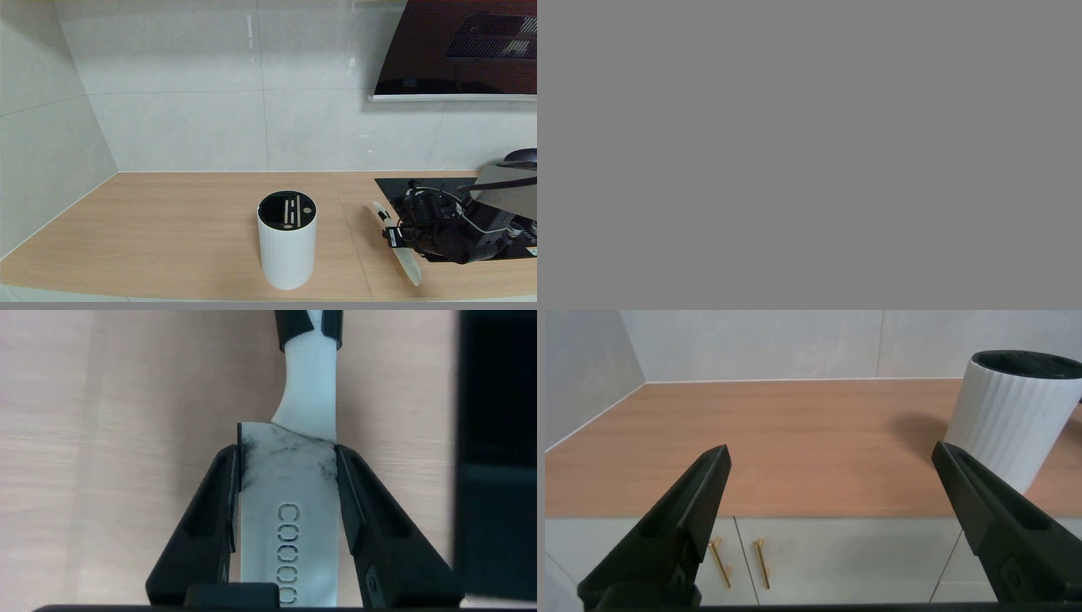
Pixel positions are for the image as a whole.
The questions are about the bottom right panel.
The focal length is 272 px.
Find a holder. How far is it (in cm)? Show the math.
Location: (1010, 410)
Endpoints: (963, 377), (1059, 432)
Apparent size = sqrt((1059 - 963)**2 + (432 - 377)**2) = 111 px
Real size ~ 13.7 cm
Depth = focal length * real size / apparent size = 272 * 13.7 / 111 = 33.6 cm
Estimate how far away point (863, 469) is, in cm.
45.8
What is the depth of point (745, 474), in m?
0.455
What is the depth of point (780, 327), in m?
0.763
